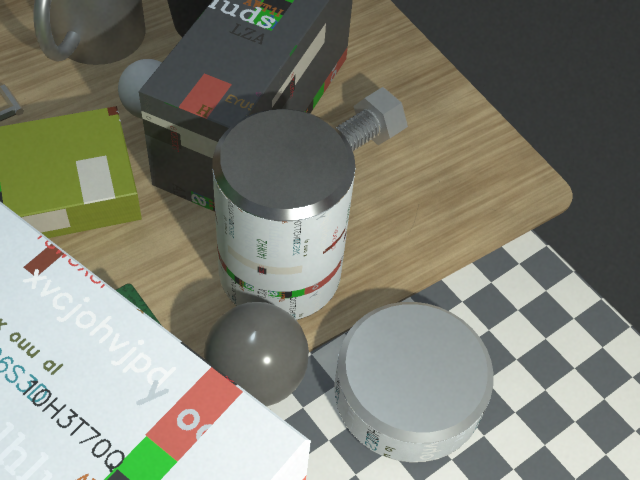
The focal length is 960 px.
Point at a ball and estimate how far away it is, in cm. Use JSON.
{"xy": [259, 350], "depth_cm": 49.2}
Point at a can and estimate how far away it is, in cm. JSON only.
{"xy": [412, 381], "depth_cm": 51.1}
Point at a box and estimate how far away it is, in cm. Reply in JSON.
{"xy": [236, 81], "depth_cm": 55.1}
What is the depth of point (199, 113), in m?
0.536
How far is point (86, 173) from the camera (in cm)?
58.3
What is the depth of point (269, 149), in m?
0.496
